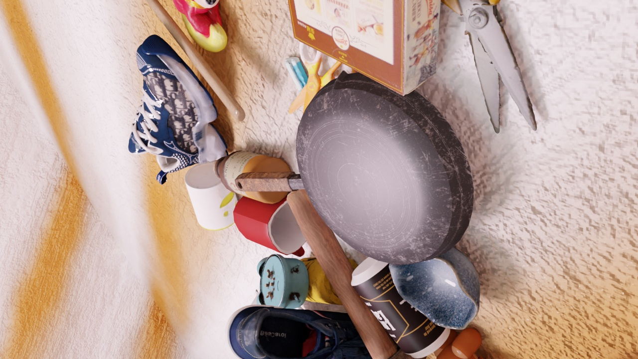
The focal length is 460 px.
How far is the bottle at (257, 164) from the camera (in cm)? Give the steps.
Endpoints: (220, 178), (287, 192)
Actual size ~ 10.6 cm
Size in pixels = sqrt((287 - 220)**2 + (192 - 178)**2) = 68 px
Distance from the camera = focal length * actual size / size in pixels = 460 * 10.6 / 68 = 71.7 cm
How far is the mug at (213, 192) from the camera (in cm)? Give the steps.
Endpoints: (201, 163), (223, 229)
Actual size ~ 12.9 cm
Size in pixels = sqrt((223 - 201)**2 + (229 - 163)**2) = 70 px
Distance from the camera = focal length * actual size / size in pixels = 460 * 12.9 / 70 = 84.8 cm
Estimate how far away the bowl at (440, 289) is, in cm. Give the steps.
Endpoints: (393, 282), (479, 282)
Actual size ~ 9.5 cm
Size in pixels = 479 - 393 = 86 px
Distance from the camera = focal length * actual size / size in pixels = 460 * 9.5 / 86 = 50.8 cm
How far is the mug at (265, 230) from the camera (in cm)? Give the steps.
Endpoints: (236, 226), (299, 226)
Actual size ~ 9.9 cm
Size in pixels = 299 - 236 = 63 px
Distance from the camera = focal length * actual size / size in pixels = 460 * 9.9 / 63 = 72.3 cm
